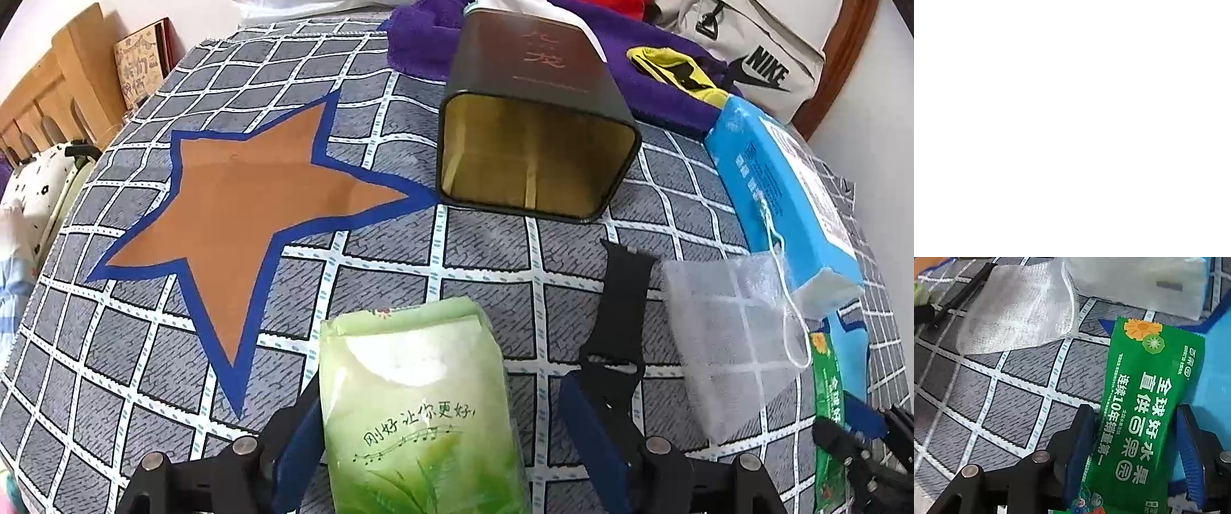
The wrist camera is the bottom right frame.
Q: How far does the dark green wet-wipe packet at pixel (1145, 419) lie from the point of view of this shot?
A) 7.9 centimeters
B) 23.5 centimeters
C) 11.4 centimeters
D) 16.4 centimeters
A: C) 11.4 centimeters
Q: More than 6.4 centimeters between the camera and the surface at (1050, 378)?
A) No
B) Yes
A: B) Yes
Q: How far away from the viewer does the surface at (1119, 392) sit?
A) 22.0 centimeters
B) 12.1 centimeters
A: B) 12.1 centimeters
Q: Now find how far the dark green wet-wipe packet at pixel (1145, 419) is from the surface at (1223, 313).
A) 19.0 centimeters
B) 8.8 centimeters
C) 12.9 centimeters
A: B) 8.8 centimeters
